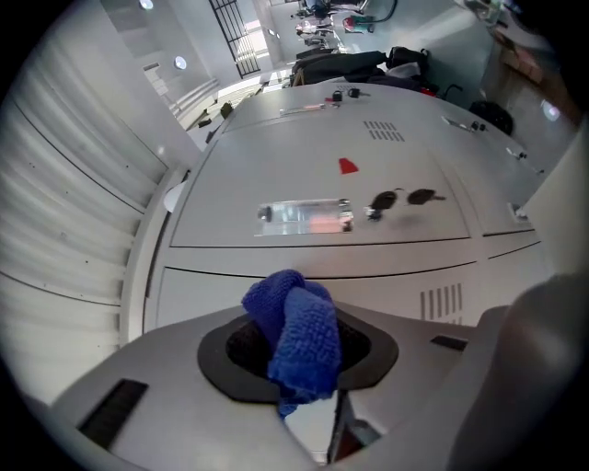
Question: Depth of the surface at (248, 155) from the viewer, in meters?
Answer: 0.215 m

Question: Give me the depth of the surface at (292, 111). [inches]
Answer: 10.2 in

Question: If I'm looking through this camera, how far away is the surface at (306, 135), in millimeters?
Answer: 210 mm

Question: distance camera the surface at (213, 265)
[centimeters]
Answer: 14.6 cm

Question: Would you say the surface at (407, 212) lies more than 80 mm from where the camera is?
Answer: Yes

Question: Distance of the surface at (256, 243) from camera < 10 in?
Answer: Yes

